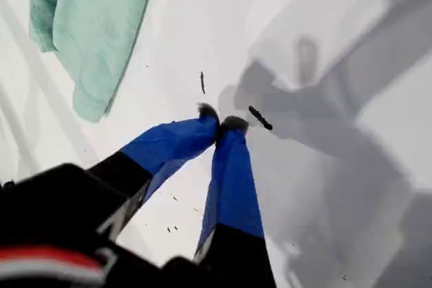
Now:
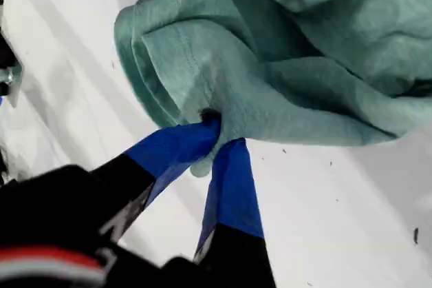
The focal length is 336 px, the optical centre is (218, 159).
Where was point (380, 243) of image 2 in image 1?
[138, 90]
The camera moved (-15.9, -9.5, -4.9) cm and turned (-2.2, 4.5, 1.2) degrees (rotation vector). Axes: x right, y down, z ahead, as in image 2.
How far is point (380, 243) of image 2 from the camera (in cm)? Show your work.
Match in image 1: (138, 90)
Lens distortion: small
With the camera's turn undone = (138, 90) rotated by (2.2, -4.5, -1.2) degrees = (107, 77)
Disparity in x = 107 − 380 = -273 px
Pixels from centre = 107 − 218 = -111 px
Depth = (focal length × move right − pixels from centre × move ahead) ÷ disparity = (336 × (-15.9) − (-111) × (-4.9)) ÷ (-273) = (-5342.4 − 543.9) ÷ (-273) = -5886.3 ÷ (-273) = 21.6 cm
